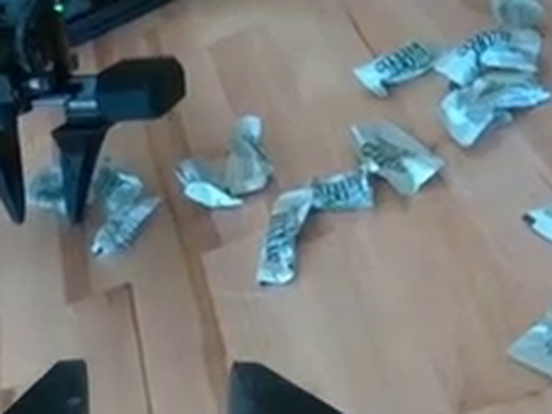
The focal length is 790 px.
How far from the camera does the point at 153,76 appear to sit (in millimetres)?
436

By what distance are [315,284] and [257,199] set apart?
0.076 m

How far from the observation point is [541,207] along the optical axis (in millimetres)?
407

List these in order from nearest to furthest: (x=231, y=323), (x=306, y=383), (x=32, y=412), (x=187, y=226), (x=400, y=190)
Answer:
(x=32, y=412)
(x=306, y=383)
(x=231, y=323)
(x=400, y=190)
(x=187, y=226)

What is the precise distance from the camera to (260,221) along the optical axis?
45.4cm

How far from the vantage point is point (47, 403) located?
85 mm

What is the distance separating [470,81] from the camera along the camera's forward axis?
1.531 ft

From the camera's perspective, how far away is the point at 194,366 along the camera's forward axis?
397mm

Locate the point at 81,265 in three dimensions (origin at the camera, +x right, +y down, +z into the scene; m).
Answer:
(-0.119, 0.035, 0.469)

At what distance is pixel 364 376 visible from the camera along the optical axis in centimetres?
37.1

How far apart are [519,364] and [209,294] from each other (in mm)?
154

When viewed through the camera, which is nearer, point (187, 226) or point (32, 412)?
point (32, 412)

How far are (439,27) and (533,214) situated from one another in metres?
0.165

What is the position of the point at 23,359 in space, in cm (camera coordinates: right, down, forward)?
(-14.5, 8.8, 43.1)

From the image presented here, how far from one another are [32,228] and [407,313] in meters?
0.253

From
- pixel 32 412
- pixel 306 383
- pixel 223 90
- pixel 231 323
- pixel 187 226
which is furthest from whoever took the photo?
pixel 223 90

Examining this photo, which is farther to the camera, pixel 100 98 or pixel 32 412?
pixel 100 98

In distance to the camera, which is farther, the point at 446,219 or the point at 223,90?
the point at 223,90

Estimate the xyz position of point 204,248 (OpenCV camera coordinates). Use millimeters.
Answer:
(-42, 24, 451)

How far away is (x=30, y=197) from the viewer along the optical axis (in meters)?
0.526

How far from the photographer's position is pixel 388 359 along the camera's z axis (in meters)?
0.374

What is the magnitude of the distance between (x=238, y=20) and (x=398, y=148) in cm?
19.9

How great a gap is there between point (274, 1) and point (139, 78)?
0.645 feet
